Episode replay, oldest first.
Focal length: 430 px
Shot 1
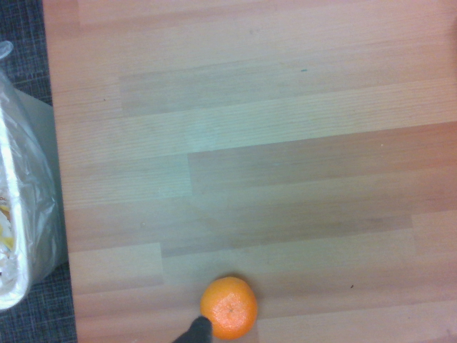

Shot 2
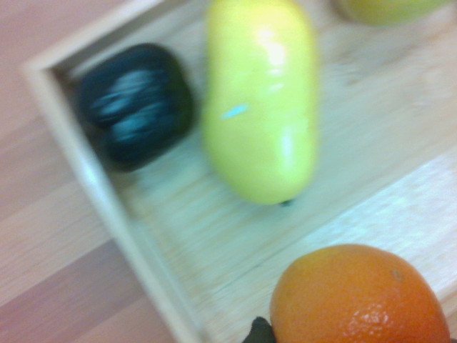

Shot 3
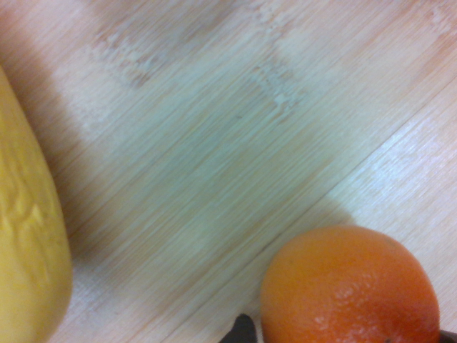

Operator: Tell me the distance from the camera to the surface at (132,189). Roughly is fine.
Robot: 6 in.
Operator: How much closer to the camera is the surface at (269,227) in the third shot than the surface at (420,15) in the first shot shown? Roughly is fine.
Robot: 9 in.
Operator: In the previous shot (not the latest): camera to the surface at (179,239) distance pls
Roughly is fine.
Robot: 9 in.
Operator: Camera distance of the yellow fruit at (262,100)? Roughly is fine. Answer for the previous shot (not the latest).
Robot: 8 in.
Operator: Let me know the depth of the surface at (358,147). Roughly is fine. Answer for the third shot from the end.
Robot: 15 in.
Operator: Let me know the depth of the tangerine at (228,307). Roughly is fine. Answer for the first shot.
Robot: 14 in.
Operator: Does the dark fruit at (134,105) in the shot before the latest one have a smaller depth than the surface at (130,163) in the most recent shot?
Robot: No.
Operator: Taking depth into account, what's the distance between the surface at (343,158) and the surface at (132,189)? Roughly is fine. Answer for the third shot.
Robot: 3 in.
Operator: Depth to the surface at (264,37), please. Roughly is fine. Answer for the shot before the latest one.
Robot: 7 in.
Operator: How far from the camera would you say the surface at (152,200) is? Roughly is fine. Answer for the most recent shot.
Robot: 6 in.
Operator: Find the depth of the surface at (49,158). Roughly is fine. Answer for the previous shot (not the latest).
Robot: 10 in.
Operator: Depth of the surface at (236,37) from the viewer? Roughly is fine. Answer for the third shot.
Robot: 6 in.
